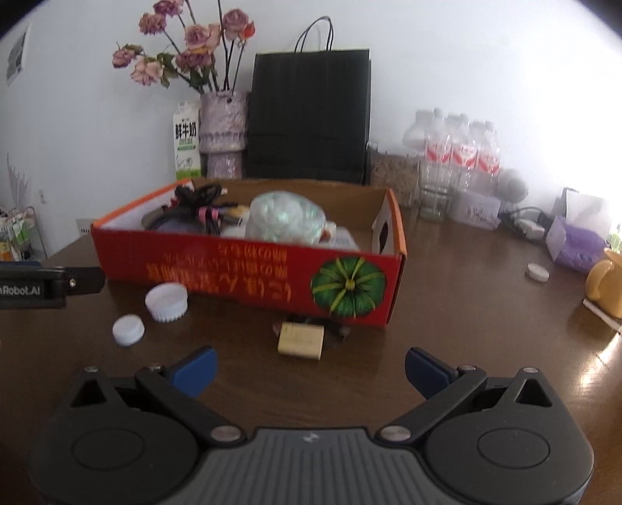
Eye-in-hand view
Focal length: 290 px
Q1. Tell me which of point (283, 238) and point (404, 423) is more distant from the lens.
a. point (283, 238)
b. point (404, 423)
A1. a

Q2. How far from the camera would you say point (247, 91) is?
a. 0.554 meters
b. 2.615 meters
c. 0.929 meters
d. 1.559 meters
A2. a

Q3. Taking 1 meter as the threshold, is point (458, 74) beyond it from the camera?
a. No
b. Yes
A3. a

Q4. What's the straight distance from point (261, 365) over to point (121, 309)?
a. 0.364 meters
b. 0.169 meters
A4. b

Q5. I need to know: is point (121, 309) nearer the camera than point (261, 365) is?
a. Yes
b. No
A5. b

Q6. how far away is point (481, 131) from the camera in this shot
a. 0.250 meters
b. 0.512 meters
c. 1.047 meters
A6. b

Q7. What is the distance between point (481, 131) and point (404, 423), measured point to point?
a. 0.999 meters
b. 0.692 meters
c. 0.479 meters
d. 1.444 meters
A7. b

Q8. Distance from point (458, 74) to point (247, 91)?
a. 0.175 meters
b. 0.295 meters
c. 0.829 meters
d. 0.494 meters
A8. d

